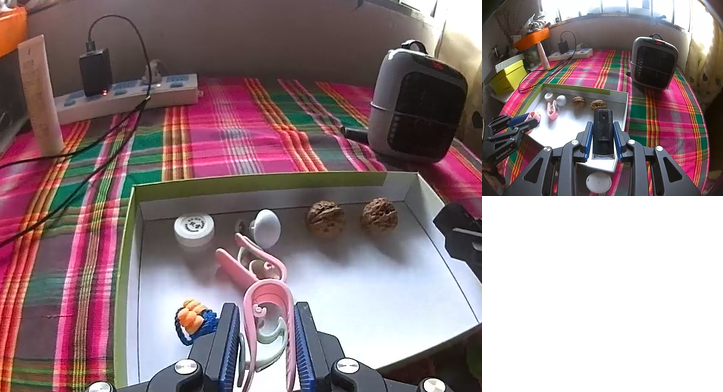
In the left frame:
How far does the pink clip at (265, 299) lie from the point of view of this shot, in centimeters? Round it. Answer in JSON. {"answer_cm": 12}
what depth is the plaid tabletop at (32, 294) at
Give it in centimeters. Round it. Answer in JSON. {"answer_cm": 16}
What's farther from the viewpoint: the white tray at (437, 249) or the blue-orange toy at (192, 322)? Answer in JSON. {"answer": "white tray"}
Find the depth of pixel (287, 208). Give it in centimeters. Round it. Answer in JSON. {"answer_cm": 23}
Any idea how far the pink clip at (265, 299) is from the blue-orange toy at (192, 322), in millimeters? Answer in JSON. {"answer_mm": 43}
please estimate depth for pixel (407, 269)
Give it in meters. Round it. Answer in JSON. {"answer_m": 0.19}
